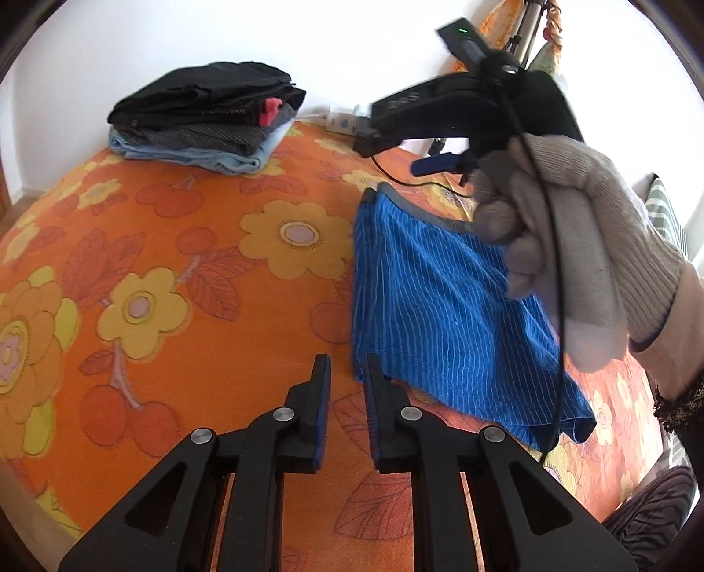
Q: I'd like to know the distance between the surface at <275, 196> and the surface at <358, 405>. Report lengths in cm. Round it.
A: around 21 cm
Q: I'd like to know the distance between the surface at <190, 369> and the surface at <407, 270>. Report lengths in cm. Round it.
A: around 16 cm
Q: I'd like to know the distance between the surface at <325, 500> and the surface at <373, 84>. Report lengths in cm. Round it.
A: around 59 cm
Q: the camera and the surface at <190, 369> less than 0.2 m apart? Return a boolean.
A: true
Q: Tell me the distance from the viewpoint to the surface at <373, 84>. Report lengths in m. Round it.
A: around 0.40 m
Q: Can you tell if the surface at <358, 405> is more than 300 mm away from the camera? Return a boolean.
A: false
